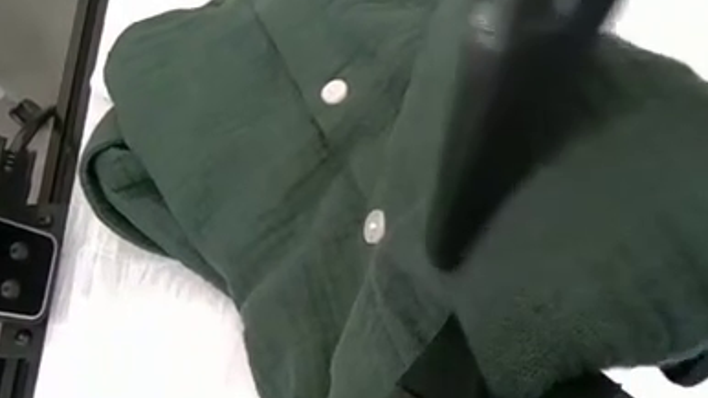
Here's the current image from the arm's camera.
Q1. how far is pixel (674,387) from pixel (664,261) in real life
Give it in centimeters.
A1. About 21.6 cm.

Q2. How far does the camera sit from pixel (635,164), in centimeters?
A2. About 9.0 cm.

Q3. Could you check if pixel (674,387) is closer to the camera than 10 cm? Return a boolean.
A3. False

